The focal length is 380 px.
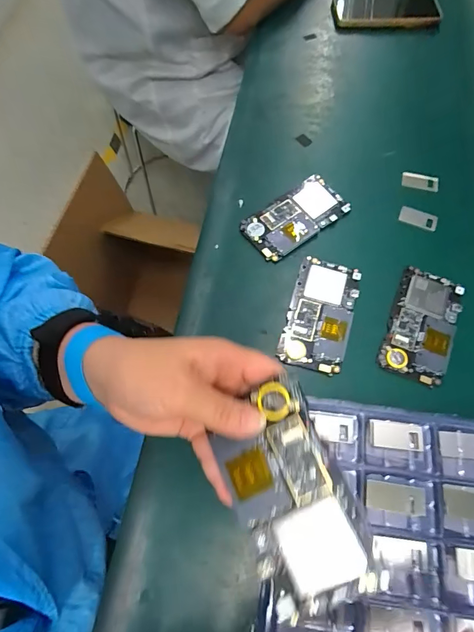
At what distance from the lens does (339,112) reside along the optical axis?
1.748 feet

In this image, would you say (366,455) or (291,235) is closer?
(366,455)

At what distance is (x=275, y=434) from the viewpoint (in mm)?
229

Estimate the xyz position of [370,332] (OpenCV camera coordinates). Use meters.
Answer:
(0.139, 0.018, 0.390)

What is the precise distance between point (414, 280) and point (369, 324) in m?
0.077

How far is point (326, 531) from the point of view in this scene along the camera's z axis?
20.9 centimetres

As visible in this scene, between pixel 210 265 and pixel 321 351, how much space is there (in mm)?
154

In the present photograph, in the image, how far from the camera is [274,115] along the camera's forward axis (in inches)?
21.10

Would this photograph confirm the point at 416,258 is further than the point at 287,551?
Yes

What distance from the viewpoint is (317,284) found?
0.413 meters

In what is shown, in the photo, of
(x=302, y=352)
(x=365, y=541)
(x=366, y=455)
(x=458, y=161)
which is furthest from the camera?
(x=458, y=161)

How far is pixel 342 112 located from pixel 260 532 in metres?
0.534

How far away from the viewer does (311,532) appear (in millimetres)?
211

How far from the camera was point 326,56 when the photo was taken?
1.889ft

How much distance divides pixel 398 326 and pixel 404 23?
51.6 centimetres

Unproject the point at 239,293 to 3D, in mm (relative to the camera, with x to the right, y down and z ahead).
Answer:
(3, -24, 421)

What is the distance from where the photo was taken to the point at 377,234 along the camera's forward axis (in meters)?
0.445

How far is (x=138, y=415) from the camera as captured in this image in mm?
229

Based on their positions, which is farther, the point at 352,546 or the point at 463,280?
the point at 463,280

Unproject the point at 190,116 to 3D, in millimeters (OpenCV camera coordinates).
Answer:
(-91, -392, 768)

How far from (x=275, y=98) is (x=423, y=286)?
1.120ft

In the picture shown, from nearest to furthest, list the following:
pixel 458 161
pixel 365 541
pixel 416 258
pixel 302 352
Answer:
1. pixel 365 541
2. pixel 302 352
3. pixel 416 258
4. pixel 458 161

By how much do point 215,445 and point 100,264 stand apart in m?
0.666
